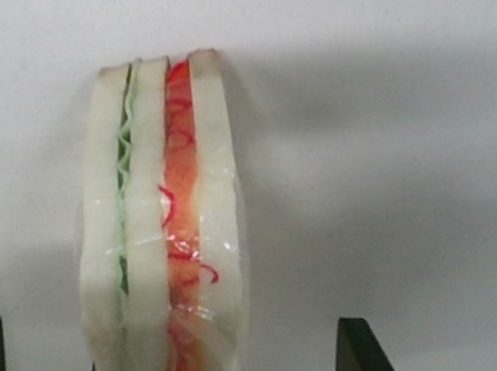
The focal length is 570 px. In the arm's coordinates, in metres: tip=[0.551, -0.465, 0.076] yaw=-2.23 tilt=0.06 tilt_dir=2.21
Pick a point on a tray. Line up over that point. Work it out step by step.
Tray: pixel (451, 57)
Where the gripper would land: (174, 325)
Gap right in the picture ≈ 0.102 m
Gap up in the picture ≈ 0.070 m
Picture right, in the arm's axes = (cos(yaw), sin(yaw)) = (cos(-2.23), sin(-2.23)) = (-0.612, -0.790)
Picture up, in the arm's axes = (-sin(yaw), cos(yaw)) = (0.790, -0.612)
Move = gap right × picture right + gap up × picture up = 0.102 × (-0.612, -0.790) + 0.070 × (0.790, -0.612) = (-0.007, -0.123) m
Target = tip + move = (0.551, -0.465) + (-0.007, -0.123) = (0.544, -0.588) m
Length of the move = √((-0.007)² + (-0.123)²) = 0.123 m
Lined up before moving (within 0.02 m)? 0.123 ≥ 0.02, so no
